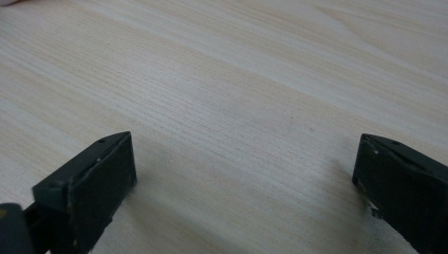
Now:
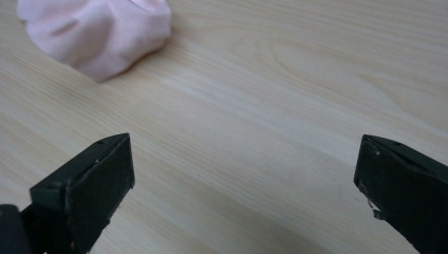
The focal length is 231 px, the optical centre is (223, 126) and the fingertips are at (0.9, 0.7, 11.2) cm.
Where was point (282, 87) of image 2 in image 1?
[230, 15]
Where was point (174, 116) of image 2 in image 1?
[97, 43]
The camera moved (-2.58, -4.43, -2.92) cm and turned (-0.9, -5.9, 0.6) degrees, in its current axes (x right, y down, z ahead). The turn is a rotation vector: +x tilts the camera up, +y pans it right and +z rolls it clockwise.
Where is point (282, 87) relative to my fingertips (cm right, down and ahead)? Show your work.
In image 1: (230, 15)
Lens distortion: small
Without the rotation = (230, 15) rotated by (0.9, 5.9, -0.6) degrees = (253, 9)
Parallax in y = 9 - 87 = -78 px
Pixels from centre = 9 - 126 = -117 px
Depth = (focal length * move down - pixels from centre * move ahead) / parallax = (231 * (-4.43) - (-117) * (-2.92)) / (-78) = (-1023.33 - 341.64) / (-78) = -1364.97 / (-78) = 17.5 cm
Right of the camera = (x - centre x) * depth / focal length = (282 - 223) * 17.5 / 231 = 4.5 cm
Down from the camera = (y - centre y) * depth / focal length = (87 - 126) * 17.5 / 231 = -3.0 cm
From the fingertips = (right, down, depth) - fingertips = (4.5, -3.0, 17.5) - (0.9, 0.7, 11.2) = (3.6, -3.7, 6.3) cm
Between the fingers? no
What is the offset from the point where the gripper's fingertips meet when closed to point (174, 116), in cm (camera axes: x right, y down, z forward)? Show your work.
In image 1: (97, 43)
Lens distortion: small
Without the rotation = (97, 43) rotated by (0.9, 5.9, -0.6) degrees = (125, 44)
Parallax in y = 44 - 116 = -72 px
Pixels from centre = 44 - 126 = -82 px
Depth = (focal length * move down - pixels from centre * move ahead) / parallax = (231 * (-4.43) - (-82) * (-2.92)) / (-72) = (-1023.33 - 239.44) / (-72) = -1262.77 / (-72) = 17.5 cm
Right of the camera = (x - centre x) * depth / focal length = (174 - 223) * 17.5 / 231 = -3.7 cm
Down from the camera = (y - centre y) * depth / focal length = (116 - 126) * 17.5 / 231 = -0.8 cm
From the fingertips = (right, down, depth) - fingertips = (-3.7, -0.8, 17.5) - (0.9, 0.7, 11.2) = (-4.6, -1.5, 6.3) cm
Between the fingers? no
